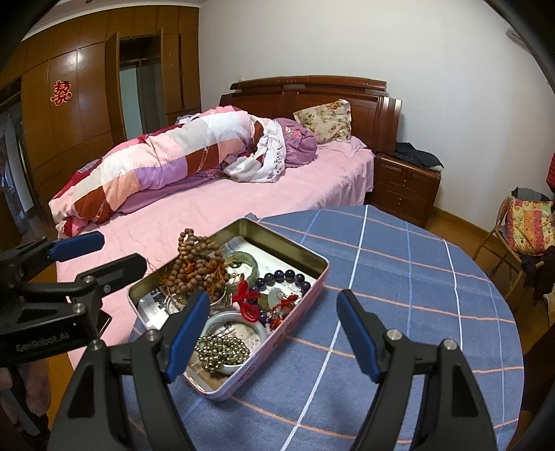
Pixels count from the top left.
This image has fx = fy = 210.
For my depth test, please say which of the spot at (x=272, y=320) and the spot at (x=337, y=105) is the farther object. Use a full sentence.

When the spot at (x=272, y=320) and the spot at (x=337, y=105) are compared by camera distance, the farther is the spot at (x=337, y=105).

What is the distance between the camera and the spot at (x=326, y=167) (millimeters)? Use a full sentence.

The distance between the camera and the spot at (x=326, y=167) comes out to 1094 mm.

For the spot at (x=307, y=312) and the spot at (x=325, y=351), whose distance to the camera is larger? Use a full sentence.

Comparing the spot at (x=307, y=312) with the spot at (x=325, y=351), the object at greater depth is the spot at (x=307, y=312).

